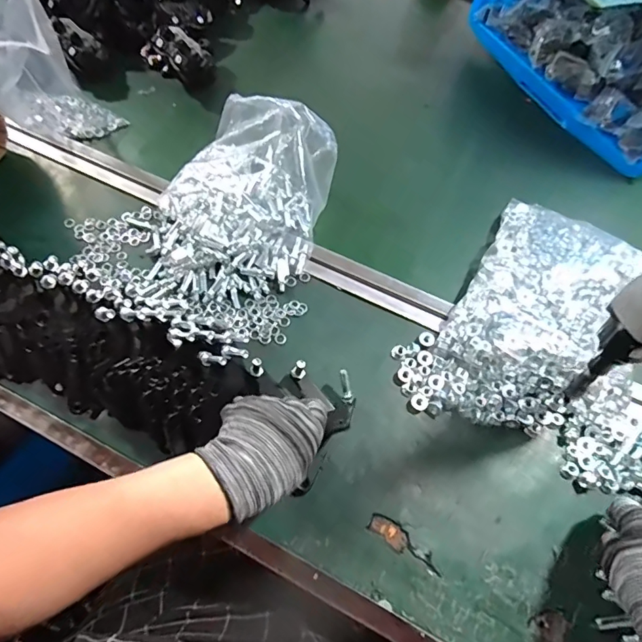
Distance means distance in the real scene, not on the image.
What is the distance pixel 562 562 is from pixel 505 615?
0.234 feet

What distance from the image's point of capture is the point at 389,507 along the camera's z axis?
0.439m

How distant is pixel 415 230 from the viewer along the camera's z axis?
595 mm

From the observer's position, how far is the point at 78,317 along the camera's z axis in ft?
1.546

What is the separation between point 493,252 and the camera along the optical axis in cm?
54.0

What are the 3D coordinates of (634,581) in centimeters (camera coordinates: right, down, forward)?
(22.6, 18.7, 33.6)

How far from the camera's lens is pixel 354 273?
0.561 metres

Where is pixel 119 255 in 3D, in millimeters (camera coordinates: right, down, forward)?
(-239, -78, 554)

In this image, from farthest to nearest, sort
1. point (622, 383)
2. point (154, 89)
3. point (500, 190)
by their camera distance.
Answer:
point (154, 89) > point (500, 190) > point (622, 383)

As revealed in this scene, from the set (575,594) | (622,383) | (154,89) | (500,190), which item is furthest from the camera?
(154,89)

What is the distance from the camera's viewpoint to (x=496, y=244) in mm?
548

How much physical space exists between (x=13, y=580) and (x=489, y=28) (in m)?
0.884

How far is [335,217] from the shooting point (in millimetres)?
581

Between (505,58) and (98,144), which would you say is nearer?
(98,144)

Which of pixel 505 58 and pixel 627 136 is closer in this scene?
pixel 627 136

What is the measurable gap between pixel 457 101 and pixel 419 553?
0.632 m

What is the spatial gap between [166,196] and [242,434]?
1.143 feet

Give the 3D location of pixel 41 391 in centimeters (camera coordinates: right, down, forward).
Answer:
(-29.0, 7.3, 48.4)

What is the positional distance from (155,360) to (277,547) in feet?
0.677

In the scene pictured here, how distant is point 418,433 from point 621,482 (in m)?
0.193

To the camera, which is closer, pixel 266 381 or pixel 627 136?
pixel 266 381

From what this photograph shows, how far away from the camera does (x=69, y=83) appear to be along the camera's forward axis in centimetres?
64.3

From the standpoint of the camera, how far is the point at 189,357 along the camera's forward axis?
0.454m
